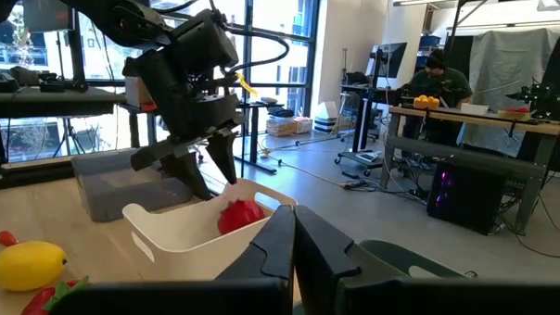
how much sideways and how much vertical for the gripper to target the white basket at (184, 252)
9.1 cm left; 11.8 cm down
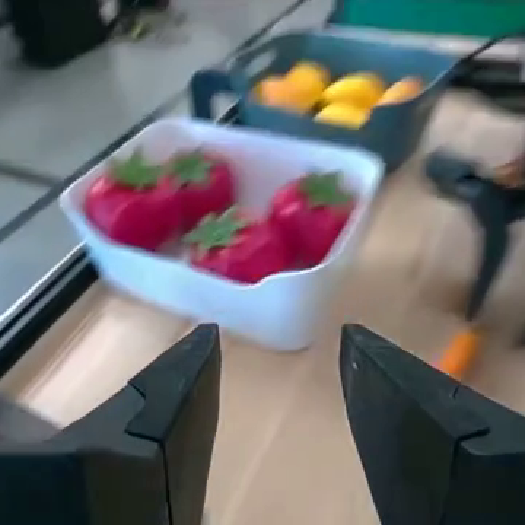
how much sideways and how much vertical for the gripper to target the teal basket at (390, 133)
12.1 cm right; 2.3 cm up
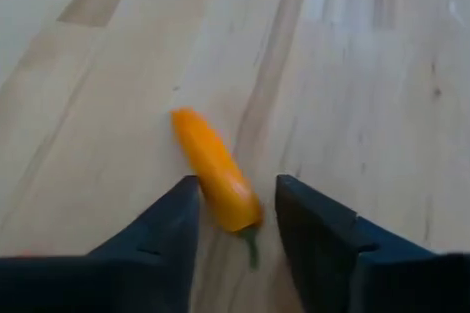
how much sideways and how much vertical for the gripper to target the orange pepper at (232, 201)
0.4 cm left; 0.2 cm down
